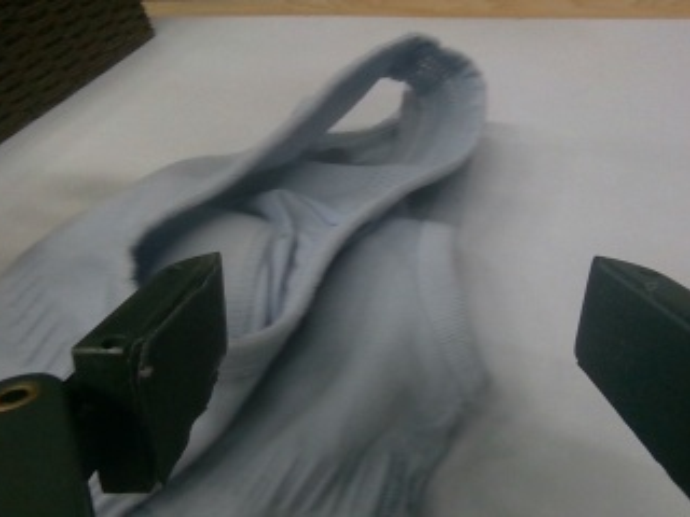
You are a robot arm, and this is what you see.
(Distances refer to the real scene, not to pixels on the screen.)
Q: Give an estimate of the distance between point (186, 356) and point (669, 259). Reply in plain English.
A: I get 0.207 m.
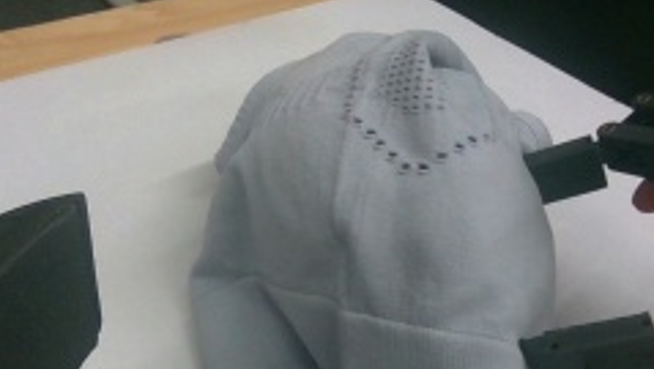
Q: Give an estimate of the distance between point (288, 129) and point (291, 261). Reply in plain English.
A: I get 0.050 m.
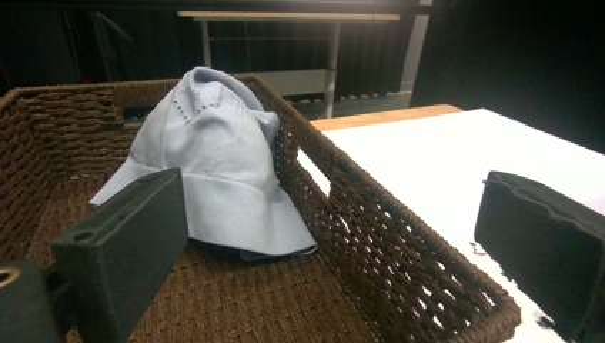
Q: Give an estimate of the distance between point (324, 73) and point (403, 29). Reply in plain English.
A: I get 1.017 m.
